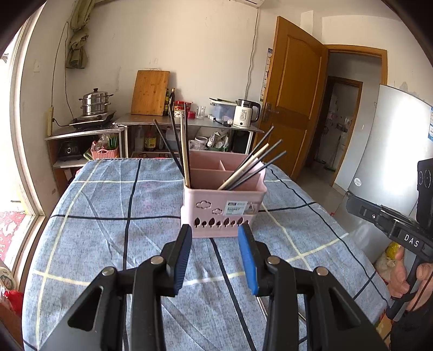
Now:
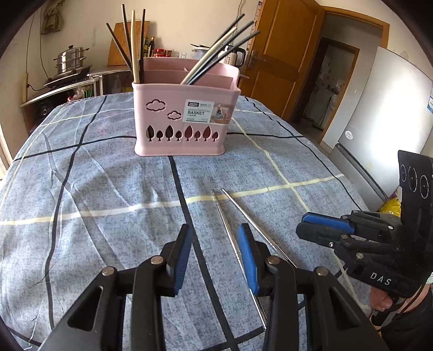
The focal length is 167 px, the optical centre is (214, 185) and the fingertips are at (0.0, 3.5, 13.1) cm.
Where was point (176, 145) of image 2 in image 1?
[216, 230]
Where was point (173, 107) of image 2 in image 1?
[217, 206]
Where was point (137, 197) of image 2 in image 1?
[192, 274]
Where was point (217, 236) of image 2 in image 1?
[250, 300]
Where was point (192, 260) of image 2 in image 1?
[234, 315]
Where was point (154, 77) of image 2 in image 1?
[198, 175]
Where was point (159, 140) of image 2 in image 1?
[203, 227]
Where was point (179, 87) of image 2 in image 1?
[222, 193]
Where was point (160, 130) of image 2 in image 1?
[205, 220]
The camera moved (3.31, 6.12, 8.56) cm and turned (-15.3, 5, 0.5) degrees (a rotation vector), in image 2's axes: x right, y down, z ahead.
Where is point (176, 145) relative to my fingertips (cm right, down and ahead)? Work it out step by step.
In image 1: (216, 230)
Lens distortion: too large to triangulate
Depth by eye: about 24.1 cm
Right of the camera: about -5.6 cm
Down from the camera: about -6.1 cm
Offset = (right, down, depth) - fingertips = (-5.6, -6.1, 24.1) - (0.0, 3.5, 13.1) = (-5.6, -9.6, 11.0) cm
Between the fingers? no
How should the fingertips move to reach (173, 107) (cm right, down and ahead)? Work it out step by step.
In image 1: (217, 206)
Lens distortion: too large to triangulate
Depth by eye: about 19.5 cm
Right of the camera: about -5.2 cm
Down from the camera: about -10.2 cm
Offset = (right, down, depth) - fingertips = (-5.2, -10.2, 19.5) - (0.0, 3.5, 13.1) = (-5.2, -13.7, 6.4) cm
Between the fingers? no
